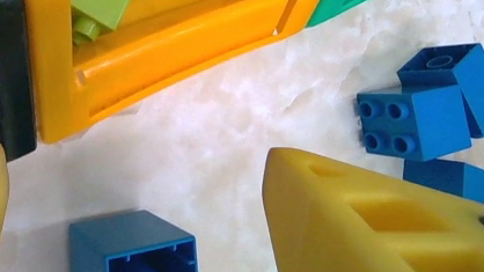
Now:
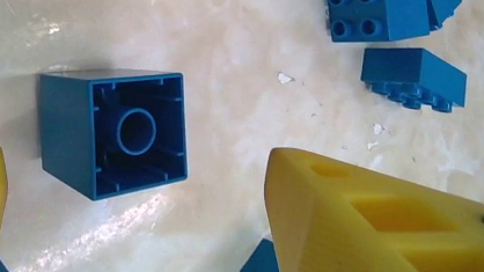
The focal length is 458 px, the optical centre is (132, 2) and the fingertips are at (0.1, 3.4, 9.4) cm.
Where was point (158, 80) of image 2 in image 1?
[171, 246]
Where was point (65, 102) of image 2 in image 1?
[89, 260]
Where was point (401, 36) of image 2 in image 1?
[437, 153]
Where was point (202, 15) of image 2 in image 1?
[225, 143]
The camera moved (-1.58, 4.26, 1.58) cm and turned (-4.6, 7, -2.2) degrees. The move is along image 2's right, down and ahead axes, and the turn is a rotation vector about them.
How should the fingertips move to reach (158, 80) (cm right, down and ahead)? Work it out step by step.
Match in image 1: (171, 246)
Lens distortion: small
Without the rotation = (171, 246) rotated by (4.6, -7, 2.2) degrees = (106, 200)
Disparity in y = 200 − 80 = 120 px
Pixels from centre = 200 − 2 = 198 px
Depth = (focal length × move down − pixels from centre × move ahead) ÷ disparity = (458 × 4.26 − 198 × 1.58) ÷ 120 = (1951.08 − 312.84) ÷ 120 = 1638.24 ÷ 120 = 13.7 cm
Right of the camera = (x − centre x) × depth ÷ focal length = (158 − 132) × 13.7 ÷ 458 = 0.8 cm
Down from the camera = (y − centre y) × depth ÷ focal length = (80 − 2) × 13.7 ÷ 458 = 2.3 cm
Offset = (right, down, depth) − fingertips = (0.8, 2.3, 13.7) − (0.1, 3.4, 9.4) = (0.7, -1.1, 4.3) cm
Between the fingers? no
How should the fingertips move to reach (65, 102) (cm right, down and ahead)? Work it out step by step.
Match in image 1: (89, 260)
Lens distortion: small
Without the rotation = (89, 260) rotated by (4.6, -7, 2.2) degrees = (25, 215)
Disparity in y = 215 − 102 = 113 px
Pixels from centre = 215 − 2 = 213 px
Depth = (focal length × move down − pixels from centre × move ahead) ÷ disparity = (458 × 4.26 − 213 × 1.58) ÷ 113 = (1951.08 − 336.54) ÷ 113 = 1614.54 ÷ 113 = 14.3 cm
Right of the camera = (x − centre x) × depth ÷ focal length = (65 − 132) × 14.3 ÷ 458 = -2.1 cm
Down from the camera = (y − centre y) × depth ÷ focal length = (102 − 2) × 14.3 ÷ 458 = 3.1 cm
Offset = (right, down, depth) − fingertips = (-2.1, 3.1, 14.3) − (0.1, 3.4, 9.4) = (-2.2, -0.3, 4.9) cm
Between the fingers? no
